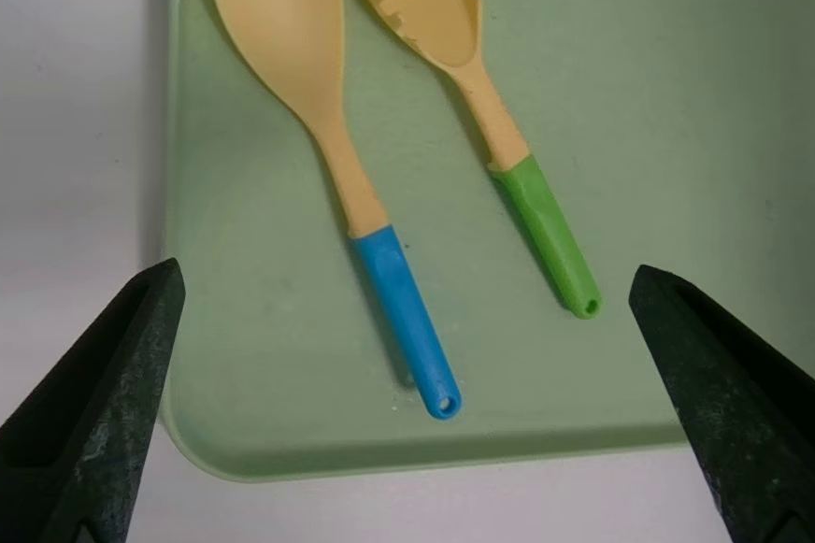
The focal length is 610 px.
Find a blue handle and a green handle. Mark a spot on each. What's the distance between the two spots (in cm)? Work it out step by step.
Blue handle: pixel (380, 249), depth ~ 21.3 cm
Green handle: pixel (525, 183), depth ~ 22.6 cm
Gap in the image plane ~ 6.1 cm
Depth gap = 22.6 - 21.3 = 1.3 cm
Distance = sqrt(gap in the image plane**2 + depth gap**2) = sqrt(6.1**2 + 1.3**2) = 6.2 cm
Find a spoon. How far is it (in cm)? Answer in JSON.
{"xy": [280, 6], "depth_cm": 19.2}
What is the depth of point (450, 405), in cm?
23.0
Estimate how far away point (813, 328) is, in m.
0.31
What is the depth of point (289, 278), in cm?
21.8
